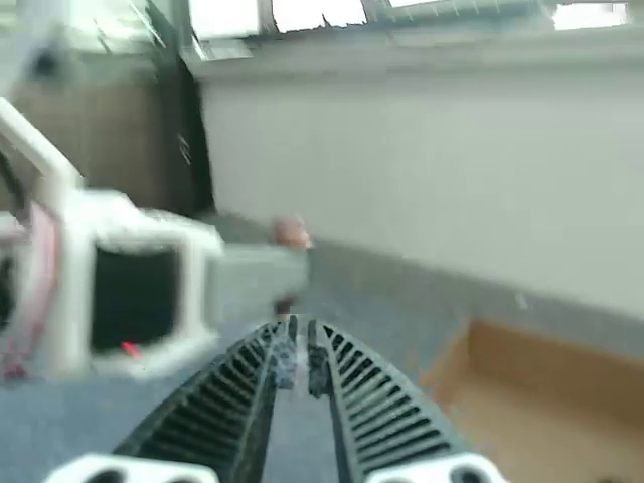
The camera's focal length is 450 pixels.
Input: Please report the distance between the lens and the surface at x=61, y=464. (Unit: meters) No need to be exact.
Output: 0.30
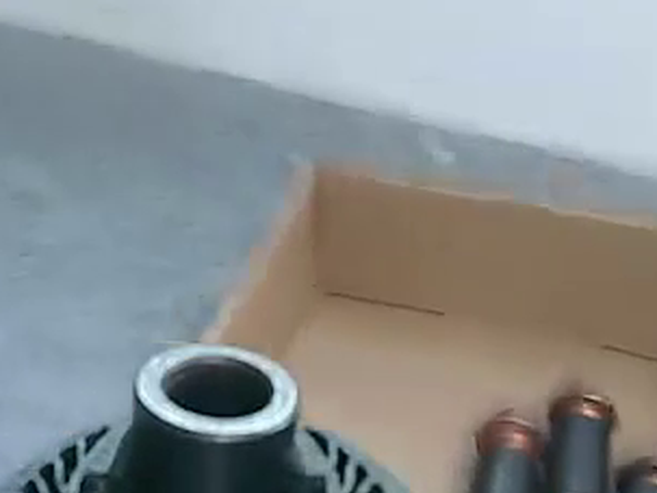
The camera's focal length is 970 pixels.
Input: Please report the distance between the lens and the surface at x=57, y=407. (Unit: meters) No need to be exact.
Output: 0.31
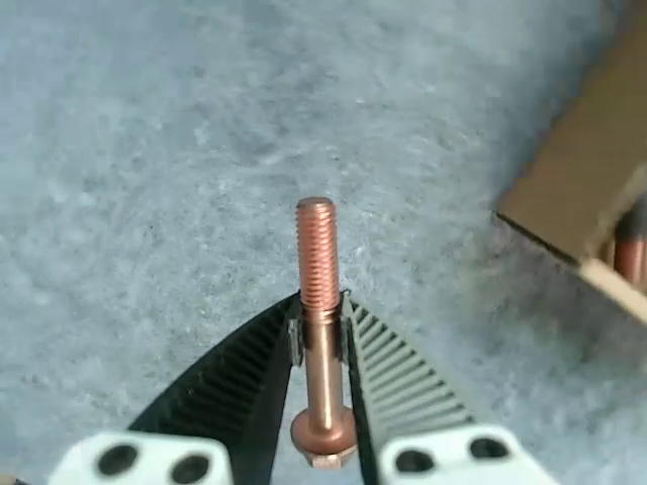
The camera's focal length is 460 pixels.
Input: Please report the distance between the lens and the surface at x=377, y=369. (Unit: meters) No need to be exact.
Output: 0.10
